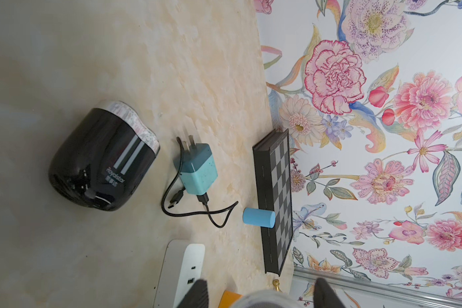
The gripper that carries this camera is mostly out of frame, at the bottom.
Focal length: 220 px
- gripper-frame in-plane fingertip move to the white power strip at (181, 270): left: 8 centimetres, down: 11 centimetres
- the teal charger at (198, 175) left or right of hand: left
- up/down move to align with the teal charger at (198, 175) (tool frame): down: 3 centimetres
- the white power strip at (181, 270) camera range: 24 centimetres
